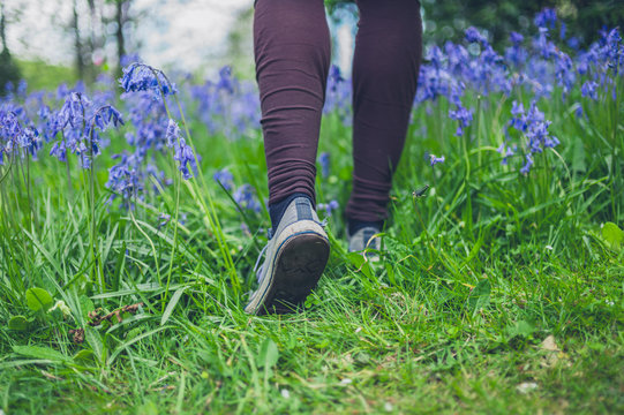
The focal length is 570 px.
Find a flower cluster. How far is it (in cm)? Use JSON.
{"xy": [532, 131], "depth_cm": 103.2}
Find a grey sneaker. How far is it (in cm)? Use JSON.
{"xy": [291, 261], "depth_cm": 77.7}
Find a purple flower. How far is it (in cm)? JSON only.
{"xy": [145, 80], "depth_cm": 81.8}
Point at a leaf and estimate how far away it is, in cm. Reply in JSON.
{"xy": [42, 353], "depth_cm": 75.5}
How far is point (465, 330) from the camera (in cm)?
78.3
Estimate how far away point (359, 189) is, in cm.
101.6
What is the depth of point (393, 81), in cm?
96.6
